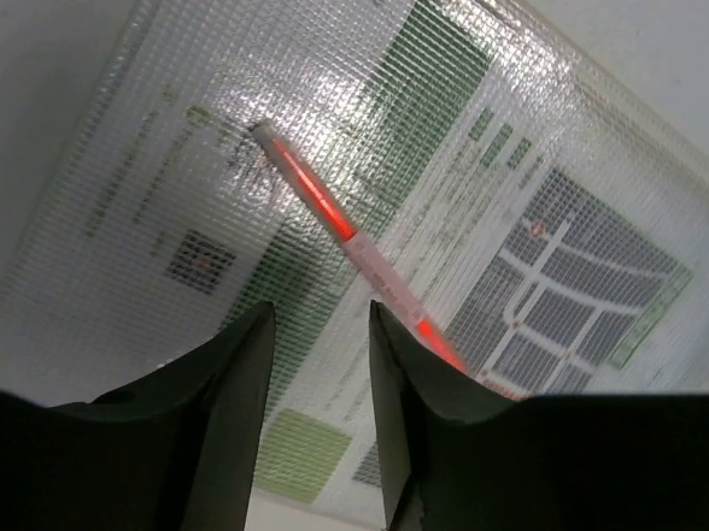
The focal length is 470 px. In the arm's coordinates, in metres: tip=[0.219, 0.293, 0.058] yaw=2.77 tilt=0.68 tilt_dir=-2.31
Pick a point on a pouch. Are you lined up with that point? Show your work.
Pouch: pixel (173, 180)
Going straight down, the gripper lands at: (295, 275)
Error right in the picture: about -0.044 m
Error up in the picture: about 0.038 m
Picture right, in the arm's axes = (cos(yaw), sin(yaw)) = (cos(2.77), sin(2.77)) = (-0.932, 0.363)
Picture up, in the arm's axes = (-sin(yaw), cos(yaw)) = (-0.363, -0.932)
Move = error right * picture right + error up * picture up = -0.044 * (-0.932, 0.363) + 0.038 * (-0.363, -0.932) = (0.027, -0.051) m
Goal = tip + move = (0.219, 0.293) + (0.027, -0.051) = (0.246, 0.242) m
Distance to move = sqrt(0.027^2 + (-0.051)^2) = 0.058 m
Lined up (within 0.02 m)? 0.058 >= 0.02, so no
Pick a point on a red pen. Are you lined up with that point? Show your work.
Red pen: pixel (352, 235)
Going straight down, the gripper lands at: (295, 275)
Error right in the picture: about 0.022 m
Error up in the picture: about 0.015 m
Picture right, in the arm's axes = (cos(yaw), sin(yaw)) = (cos(2.77), sin(2.77)) = (-0.932, 0.363)
Picture up, in the arm's axes = (-sin(yaw), cos(yaw)) = (-0.363, -0.932)
Move = error right * picture right + error up * picture up = 0.022 * (-0.932, 0.363) + 0.015 * (-0.363, -0.932) = (-0.026, -0.006) m
Goal = tip + move = (0.219, 0.293) + (-0.026, -0.006) = (0.193, 0.287) m
Distance to move = sqrt((-0.026)^2 + (-0.006)^2) = 0.027 m
Lined up (within 0.02 m)? 0.027 >= 0.02, so no
